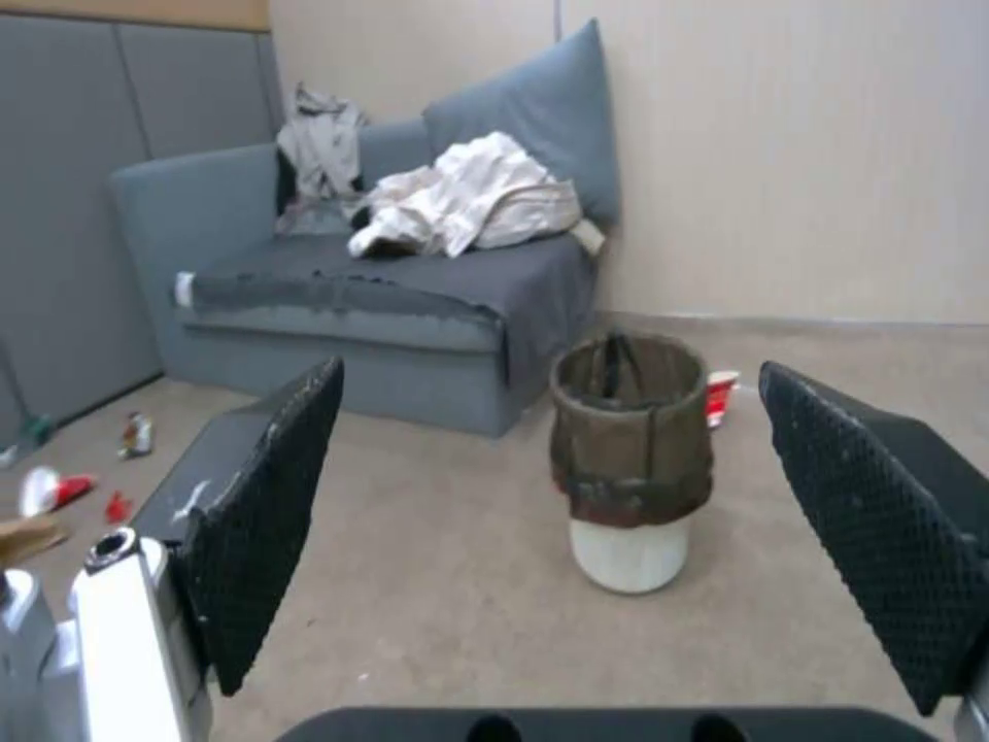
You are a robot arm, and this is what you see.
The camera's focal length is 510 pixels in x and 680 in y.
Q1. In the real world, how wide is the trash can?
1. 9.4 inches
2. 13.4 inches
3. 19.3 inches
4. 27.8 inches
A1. 1

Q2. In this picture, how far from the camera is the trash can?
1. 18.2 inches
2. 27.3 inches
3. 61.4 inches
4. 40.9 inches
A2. 2

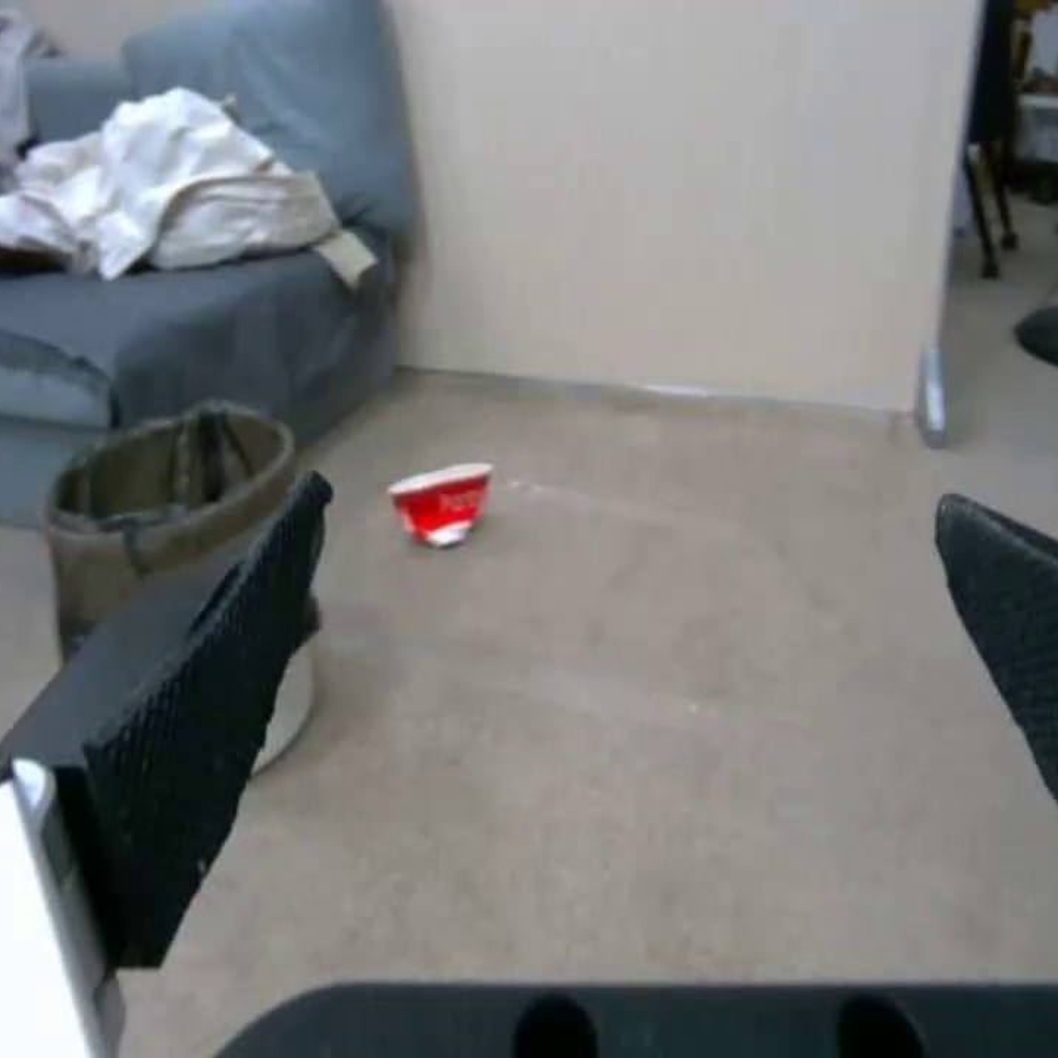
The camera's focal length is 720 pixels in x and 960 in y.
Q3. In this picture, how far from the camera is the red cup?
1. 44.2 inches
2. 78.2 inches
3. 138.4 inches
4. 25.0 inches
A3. 1

